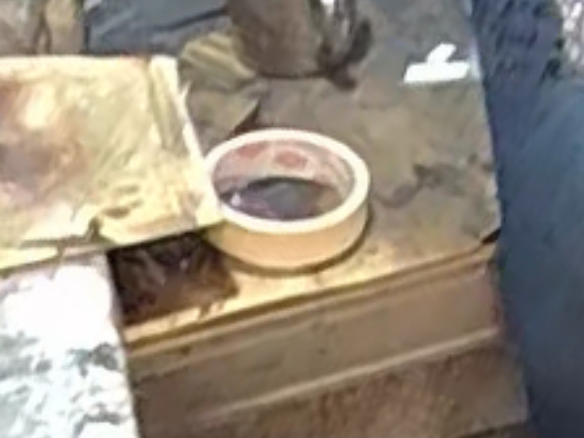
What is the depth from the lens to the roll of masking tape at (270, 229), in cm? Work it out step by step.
Opposite edges: (210, 182), (371, 182)
Physical size parallel to the image plane ≈ 8.6 cm
Size in pixels = 371 - 210 = 161 px
Focal length ≈ 1500 px
Distance = focal length * physical size / size in pixels = 1500 * 8.6 / 161 = 80.1 cm
